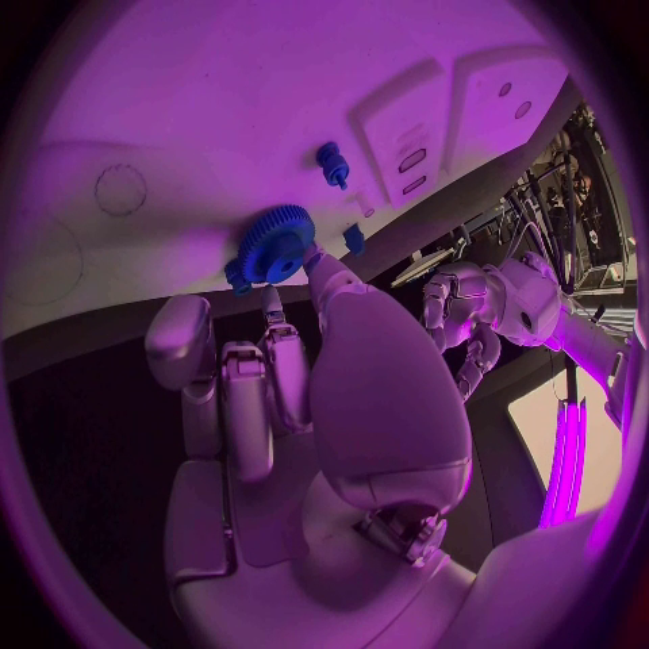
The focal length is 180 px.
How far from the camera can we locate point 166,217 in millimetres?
66

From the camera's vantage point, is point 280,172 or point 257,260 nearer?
point 280,172

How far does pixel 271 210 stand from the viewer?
107mm

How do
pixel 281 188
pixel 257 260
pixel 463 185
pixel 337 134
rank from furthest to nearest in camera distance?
pixel 463 185
pixel 257 260
pixel 281 188
pixel 337 134

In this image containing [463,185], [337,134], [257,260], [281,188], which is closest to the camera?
[337,134]

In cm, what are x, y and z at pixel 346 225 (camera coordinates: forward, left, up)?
(17.6, -2.8, 8.1)

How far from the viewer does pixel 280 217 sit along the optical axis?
0.106 m

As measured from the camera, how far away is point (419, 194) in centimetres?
15.1

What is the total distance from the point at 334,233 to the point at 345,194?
5.4cm

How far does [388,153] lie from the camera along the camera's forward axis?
89mm

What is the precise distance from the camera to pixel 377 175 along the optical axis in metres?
0.117

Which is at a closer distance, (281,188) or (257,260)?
(281,188)

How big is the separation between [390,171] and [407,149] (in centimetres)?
1.9

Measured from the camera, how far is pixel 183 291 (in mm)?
126

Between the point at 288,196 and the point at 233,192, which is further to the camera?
the point at 288,196

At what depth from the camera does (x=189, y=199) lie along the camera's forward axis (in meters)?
0.067

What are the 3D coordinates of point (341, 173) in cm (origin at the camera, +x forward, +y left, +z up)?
(8.4, -1.2, 6.4)

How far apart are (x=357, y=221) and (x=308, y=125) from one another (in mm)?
122

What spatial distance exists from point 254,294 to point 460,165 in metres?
0.285

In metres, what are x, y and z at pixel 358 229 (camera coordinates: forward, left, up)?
(0.181, -0.042, 0.081)

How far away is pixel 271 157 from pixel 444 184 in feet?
0.667

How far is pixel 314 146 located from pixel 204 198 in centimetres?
6.0

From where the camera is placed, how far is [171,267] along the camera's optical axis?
0.096m
